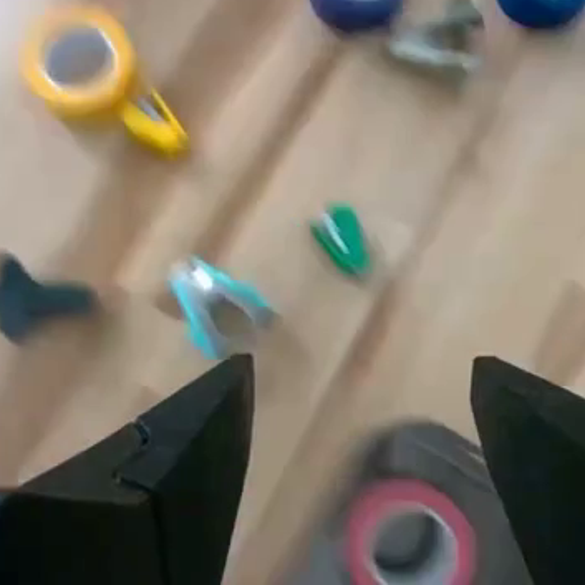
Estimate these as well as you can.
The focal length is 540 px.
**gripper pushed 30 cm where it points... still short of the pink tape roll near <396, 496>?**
No.

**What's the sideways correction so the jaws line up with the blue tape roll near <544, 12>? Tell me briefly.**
For the blue tape roll near <544, 12>: 13.3 cm right.

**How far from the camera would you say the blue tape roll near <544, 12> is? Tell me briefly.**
Roughly 33.2 cm from the viewpoint.

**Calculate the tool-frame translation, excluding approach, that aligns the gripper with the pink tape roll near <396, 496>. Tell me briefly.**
Approximately 3.2 cm right and 13.7 cm down.

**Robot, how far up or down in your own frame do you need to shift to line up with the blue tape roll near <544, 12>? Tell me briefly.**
10.6 cm up in the tool frame.

